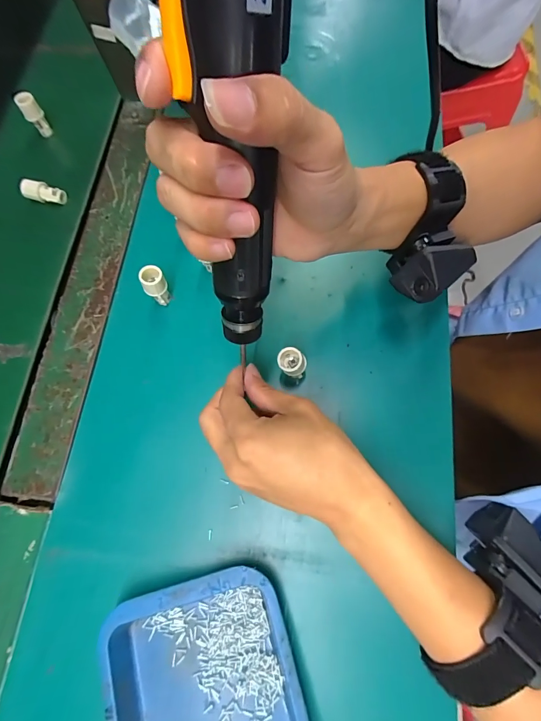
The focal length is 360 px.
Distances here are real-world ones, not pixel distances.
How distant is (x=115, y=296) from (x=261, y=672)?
322mm

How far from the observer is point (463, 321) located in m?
0.366

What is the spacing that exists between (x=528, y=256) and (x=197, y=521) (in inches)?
13.22

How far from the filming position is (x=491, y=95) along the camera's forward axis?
76.5 centimetres

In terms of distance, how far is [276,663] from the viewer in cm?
24.1

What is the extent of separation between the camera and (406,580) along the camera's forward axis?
200 millimetres

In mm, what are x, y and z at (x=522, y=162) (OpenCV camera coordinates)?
(176, -138, 250)

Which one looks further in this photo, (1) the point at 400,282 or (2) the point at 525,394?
(2) the point at 525,394

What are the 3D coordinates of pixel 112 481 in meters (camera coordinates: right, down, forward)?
(-0.126, 0.096, 0.285)

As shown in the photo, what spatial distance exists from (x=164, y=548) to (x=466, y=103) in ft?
3.216

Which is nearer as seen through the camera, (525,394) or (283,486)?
(283,486)

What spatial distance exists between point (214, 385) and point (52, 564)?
0.180 metres

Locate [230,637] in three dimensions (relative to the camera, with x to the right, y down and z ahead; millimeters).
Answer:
(-28, 190, 245)

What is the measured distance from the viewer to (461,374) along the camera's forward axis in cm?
36.8

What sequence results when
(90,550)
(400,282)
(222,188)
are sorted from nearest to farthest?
(222,188)
(400,282)
(90,550)

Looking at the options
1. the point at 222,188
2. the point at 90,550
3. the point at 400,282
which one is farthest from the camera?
the point at 90,550

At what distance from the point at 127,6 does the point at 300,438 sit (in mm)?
413

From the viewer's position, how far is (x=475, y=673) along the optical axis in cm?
18.5

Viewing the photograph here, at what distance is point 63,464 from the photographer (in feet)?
0.956

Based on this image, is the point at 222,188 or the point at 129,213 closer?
the point at 222,188

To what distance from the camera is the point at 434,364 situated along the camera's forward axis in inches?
11.78

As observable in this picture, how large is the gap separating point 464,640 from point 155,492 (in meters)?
0.221

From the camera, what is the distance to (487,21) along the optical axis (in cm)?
60.7
